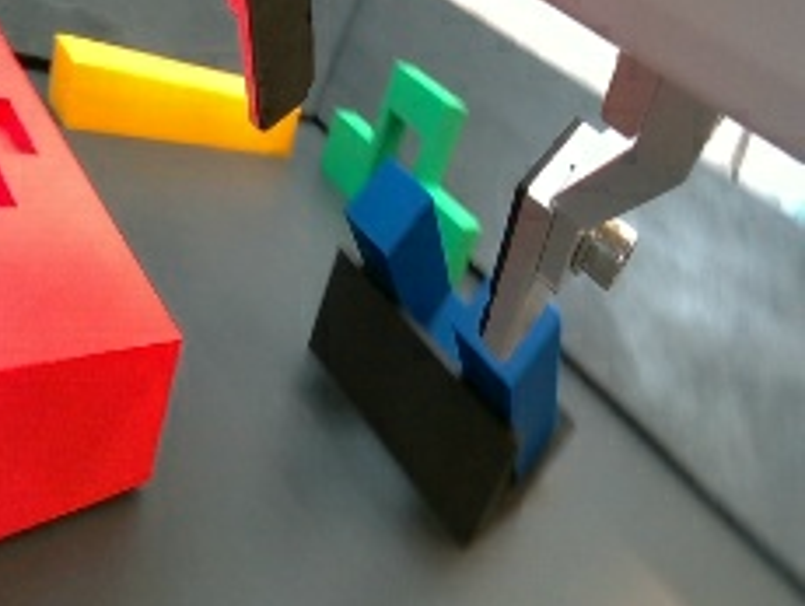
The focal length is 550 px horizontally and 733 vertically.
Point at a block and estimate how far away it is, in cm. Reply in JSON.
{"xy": [99, 89], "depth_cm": 37.0}
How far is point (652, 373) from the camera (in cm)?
41.9
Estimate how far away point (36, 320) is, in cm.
15.3
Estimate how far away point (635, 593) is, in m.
0.277
